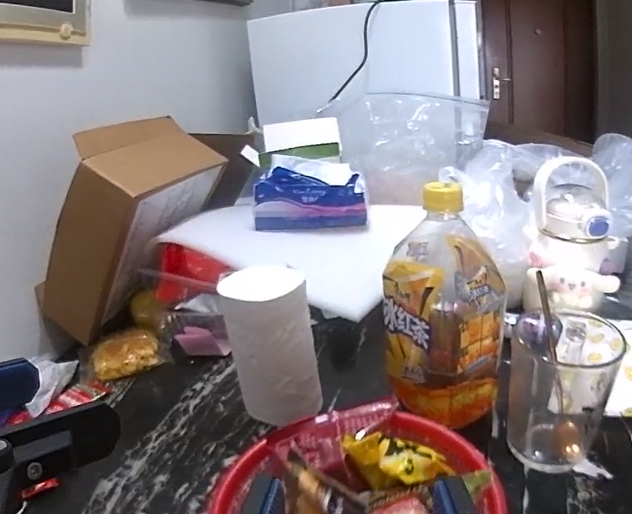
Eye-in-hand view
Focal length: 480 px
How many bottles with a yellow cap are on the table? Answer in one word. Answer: One
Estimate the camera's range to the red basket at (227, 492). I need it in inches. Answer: 11 in
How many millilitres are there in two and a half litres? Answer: There are 2,500 millilitres in two and a half litres.
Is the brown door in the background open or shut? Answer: The brown door is shut.
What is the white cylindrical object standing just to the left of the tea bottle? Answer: It is a roll of paper towels.
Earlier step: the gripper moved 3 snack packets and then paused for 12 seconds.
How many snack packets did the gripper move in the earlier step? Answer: The gripper moved 3 snack packets.
